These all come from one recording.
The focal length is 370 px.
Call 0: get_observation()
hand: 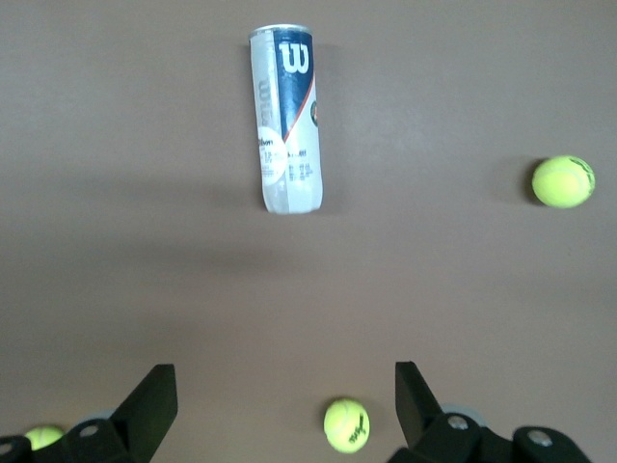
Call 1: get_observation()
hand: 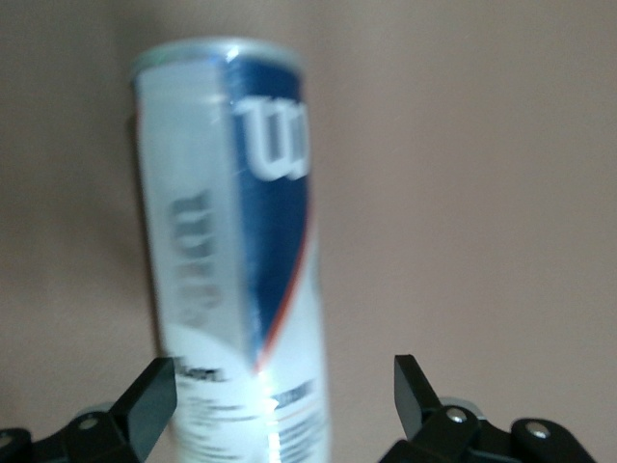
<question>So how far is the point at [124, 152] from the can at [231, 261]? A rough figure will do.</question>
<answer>10 centimetres.</answer>
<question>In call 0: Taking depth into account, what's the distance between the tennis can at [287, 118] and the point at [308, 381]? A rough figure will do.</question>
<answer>39 centimetres.</answer>
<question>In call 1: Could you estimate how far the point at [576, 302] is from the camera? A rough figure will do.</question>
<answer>31 centimetres.</answer>
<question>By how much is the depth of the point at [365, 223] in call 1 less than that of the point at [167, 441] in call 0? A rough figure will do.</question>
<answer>35 centimetres.</answer>
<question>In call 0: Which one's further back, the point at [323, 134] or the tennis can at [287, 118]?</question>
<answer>The point at [323, 134].</answer>
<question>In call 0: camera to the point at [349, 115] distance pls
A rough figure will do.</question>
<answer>49 centimetres.</answer>
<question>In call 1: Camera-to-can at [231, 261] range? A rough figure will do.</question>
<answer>14 centimetres.</answer>
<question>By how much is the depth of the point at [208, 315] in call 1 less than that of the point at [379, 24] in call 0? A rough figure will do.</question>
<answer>32 centimetres.</answer>
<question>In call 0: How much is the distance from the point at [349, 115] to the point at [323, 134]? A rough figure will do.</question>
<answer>4 centimetres.</answer>
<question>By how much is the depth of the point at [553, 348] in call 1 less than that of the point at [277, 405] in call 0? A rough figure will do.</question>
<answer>28 centimetres.</answer>
